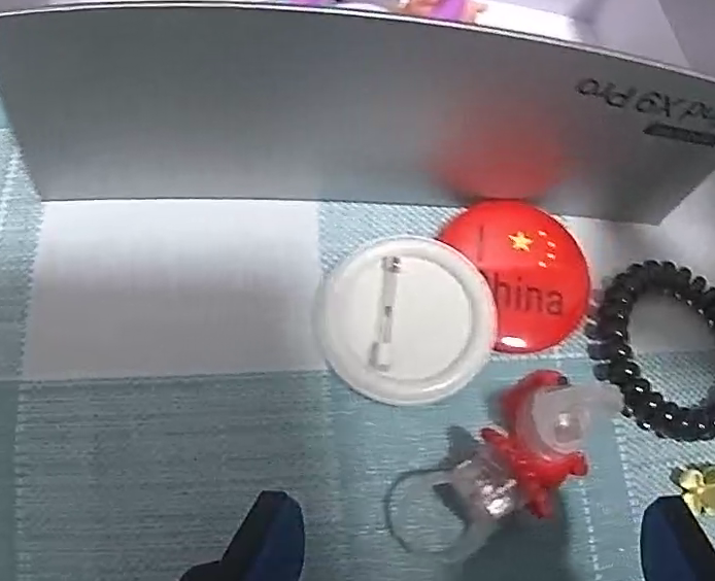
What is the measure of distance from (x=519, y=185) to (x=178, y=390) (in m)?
0.099

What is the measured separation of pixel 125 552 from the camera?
0.120m

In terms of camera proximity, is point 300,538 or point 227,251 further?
point 227,251

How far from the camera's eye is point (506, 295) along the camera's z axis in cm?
15.4

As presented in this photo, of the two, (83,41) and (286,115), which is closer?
(83,41)

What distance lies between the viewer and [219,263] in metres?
0.152

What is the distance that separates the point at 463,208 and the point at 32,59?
0.115m

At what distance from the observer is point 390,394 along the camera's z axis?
0.140 metres

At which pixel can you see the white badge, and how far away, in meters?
(406,317), 0.148 meters

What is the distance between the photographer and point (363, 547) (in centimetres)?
12.7

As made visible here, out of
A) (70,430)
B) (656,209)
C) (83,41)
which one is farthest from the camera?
(656,209)

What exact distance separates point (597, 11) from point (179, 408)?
7.72 inches

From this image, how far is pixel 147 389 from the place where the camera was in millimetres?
136

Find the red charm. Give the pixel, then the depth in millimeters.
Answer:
(535, 441), 131 millimeters

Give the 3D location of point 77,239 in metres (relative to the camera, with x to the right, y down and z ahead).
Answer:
(-0.071, -0.014, 0.149)

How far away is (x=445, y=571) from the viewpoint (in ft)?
0.417

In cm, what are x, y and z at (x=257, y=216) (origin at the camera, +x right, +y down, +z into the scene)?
(-2.6, -1.9, 15.9)

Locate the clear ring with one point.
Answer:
[461,506]

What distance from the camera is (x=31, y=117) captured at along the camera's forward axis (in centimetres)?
12.4

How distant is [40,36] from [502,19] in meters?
0.159
